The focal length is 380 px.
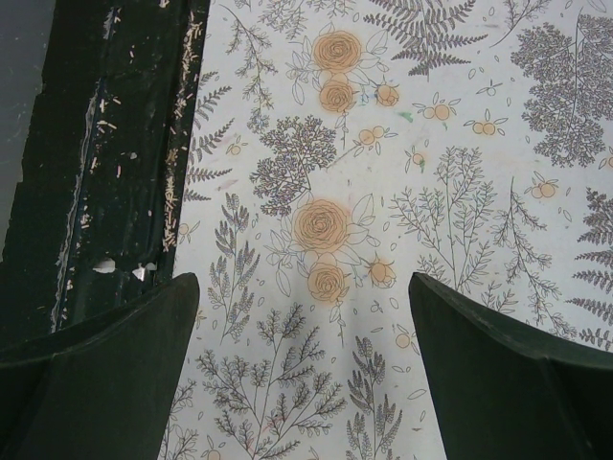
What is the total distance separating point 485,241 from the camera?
263 mm

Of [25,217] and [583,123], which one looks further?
[25,217]

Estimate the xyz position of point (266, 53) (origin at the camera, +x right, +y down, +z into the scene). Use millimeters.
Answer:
(-33, -151, 312)

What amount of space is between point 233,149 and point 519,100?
223mm

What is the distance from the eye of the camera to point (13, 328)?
0.279m

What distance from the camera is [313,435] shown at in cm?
24.6

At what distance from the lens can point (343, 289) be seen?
10.42 inches

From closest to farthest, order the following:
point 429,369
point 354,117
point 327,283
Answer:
point 429,369 → point 327,283 → point 354,117

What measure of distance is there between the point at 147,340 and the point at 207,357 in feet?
0.561

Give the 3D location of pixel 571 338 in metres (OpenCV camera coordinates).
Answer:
(0.174, 0.069, 0.245)

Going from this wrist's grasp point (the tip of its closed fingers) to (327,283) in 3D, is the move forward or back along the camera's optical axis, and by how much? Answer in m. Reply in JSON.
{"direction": "forward", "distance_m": 0.117}

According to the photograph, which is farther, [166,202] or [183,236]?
[166,202]

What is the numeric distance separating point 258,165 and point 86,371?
0.754 ft

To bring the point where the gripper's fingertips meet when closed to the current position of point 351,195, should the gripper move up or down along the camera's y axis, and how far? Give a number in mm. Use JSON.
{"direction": "up", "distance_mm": 48}

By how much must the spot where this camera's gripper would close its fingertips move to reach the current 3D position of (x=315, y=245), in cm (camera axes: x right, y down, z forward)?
(0.8, -1.1, 12.4)

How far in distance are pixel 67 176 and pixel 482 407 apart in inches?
13.01

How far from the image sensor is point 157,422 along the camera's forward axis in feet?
0.363

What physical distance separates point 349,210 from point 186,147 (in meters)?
0.150

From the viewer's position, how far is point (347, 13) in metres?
0.313

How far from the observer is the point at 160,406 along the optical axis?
11.3cm

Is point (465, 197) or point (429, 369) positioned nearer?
point (429, 369)

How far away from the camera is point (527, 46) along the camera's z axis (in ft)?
0.959

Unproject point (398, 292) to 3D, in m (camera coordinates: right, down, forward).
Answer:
(0.064, 0.041, 0.261)

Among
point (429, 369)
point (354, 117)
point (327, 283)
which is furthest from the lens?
point (354, 117)

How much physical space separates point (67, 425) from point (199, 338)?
203 millimetres

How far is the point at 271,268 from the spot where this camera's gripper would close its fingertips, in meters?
0.125

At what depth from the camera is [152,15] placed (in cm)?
33.6
